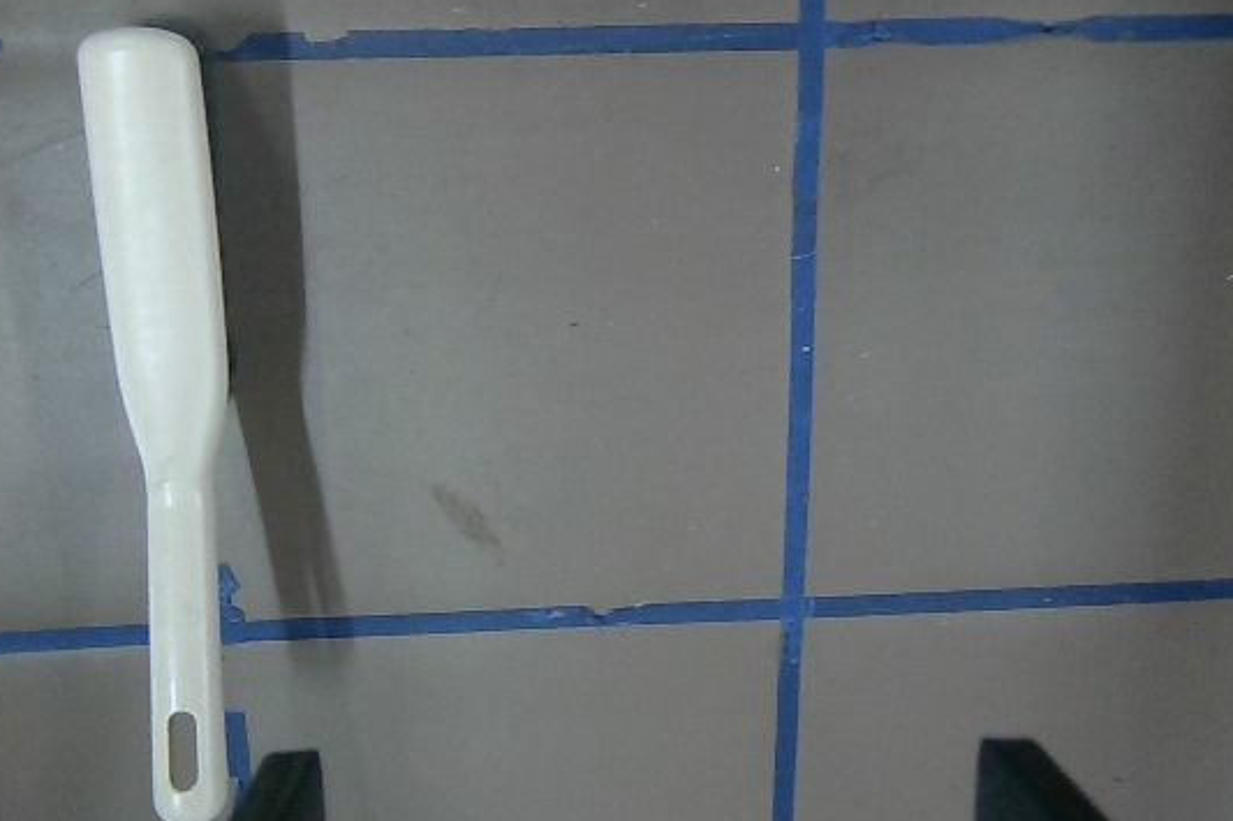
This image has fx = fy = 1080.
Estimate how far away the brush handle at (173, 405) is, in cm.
36.4
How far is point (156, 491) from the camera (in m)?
0.376
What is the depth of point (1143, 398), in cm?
45.4
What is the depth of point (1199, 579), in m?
0.478
